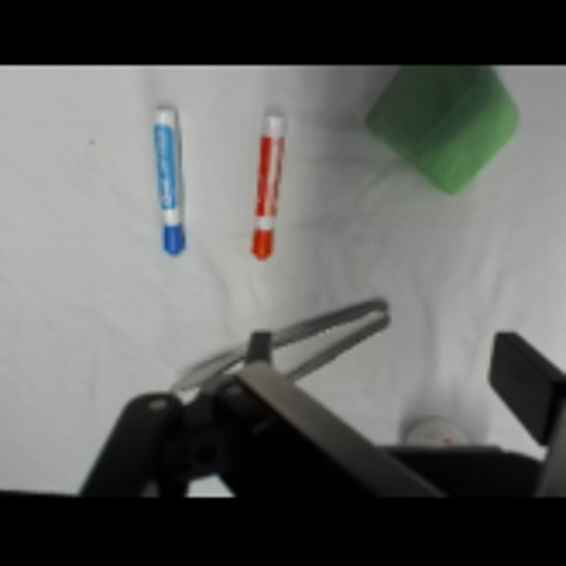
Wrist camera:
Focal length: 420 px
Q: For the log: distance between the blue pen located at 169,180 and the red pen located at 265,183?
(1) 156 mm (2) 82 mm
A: (2)
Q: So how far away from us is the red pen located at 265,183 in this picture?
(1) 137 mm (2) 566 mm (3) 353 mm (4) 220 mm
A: (3)
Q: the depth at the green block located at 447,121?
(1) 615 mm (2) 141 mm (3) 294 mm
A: (3)
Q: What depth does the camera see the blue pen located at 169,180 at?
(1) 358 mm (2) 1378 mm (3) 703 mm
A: (1)
